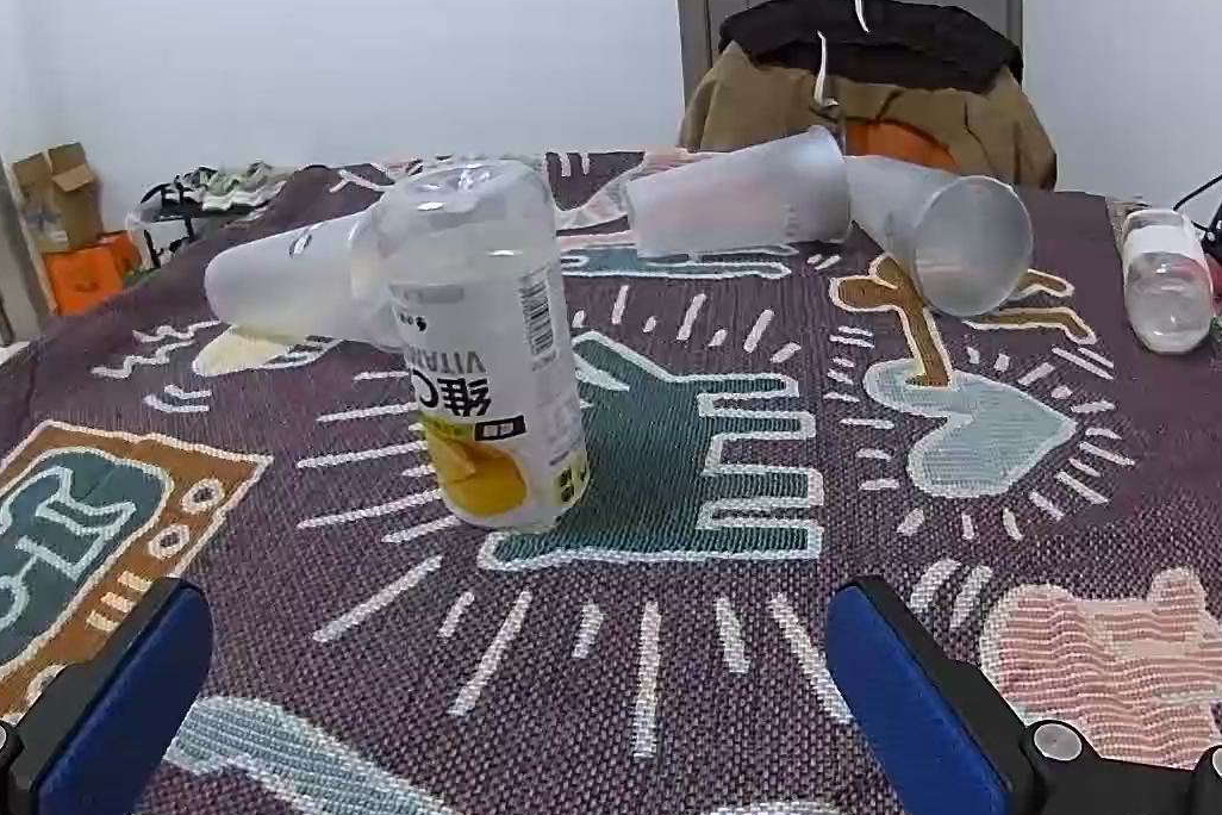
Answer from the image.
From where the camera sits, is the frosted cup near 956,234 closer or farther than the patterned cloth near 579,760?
farther
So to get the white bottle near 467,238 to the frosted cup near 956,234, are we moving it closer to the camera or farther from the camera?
farther
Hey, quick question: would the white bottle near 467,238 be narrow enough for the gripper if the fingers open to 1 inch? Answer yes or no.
no
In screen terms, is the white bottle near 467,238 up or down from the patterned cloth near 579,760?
up
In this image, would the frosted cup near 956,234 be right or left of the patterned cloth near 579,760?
right
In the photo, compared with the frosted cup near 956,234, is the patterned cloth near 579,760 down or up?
down
